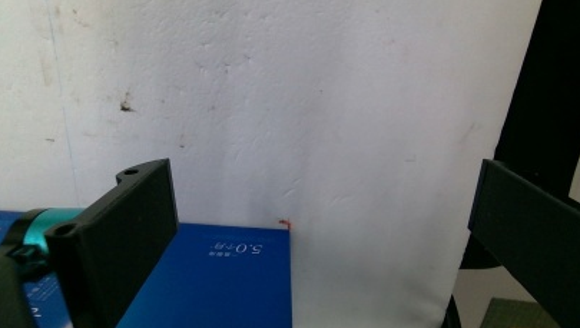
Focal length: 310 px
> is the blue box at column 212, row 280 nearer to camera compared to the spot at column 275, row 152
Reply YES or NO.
YES
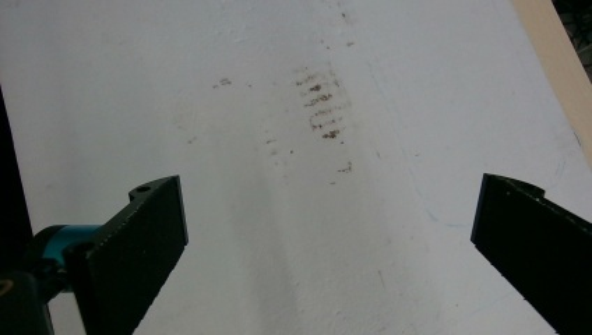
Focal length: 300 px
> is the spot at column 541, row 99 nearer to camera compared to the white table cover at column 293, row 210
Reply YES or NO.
NO
